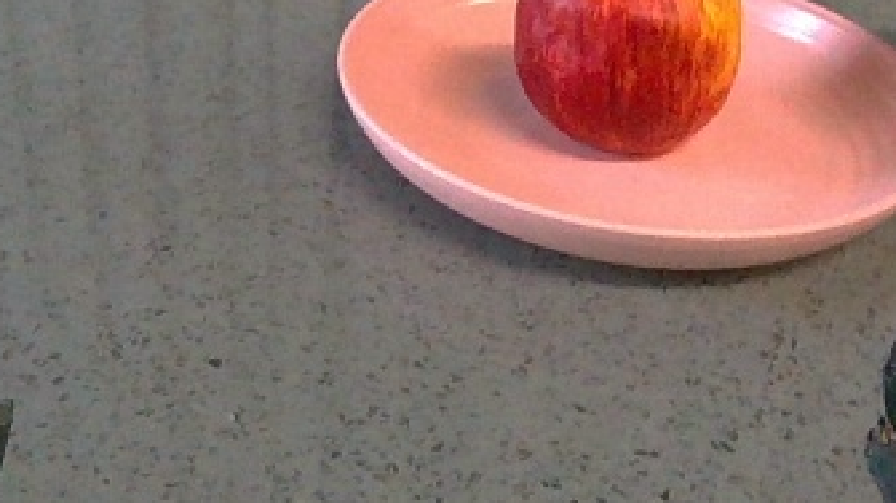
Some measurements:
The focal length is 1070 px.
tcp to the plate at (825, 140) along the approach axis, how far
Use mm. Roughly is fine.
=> 230 mm
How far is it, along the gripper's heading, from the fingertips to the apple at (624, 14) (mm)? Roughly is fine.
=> 209 mm
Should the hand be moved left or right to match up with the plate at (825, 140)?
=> Right
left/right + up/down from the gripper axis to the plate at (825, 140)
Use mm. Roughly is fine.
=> 161 mm right, 115 mm down
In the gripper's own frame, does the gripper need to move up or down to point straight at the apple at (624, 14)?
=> Down
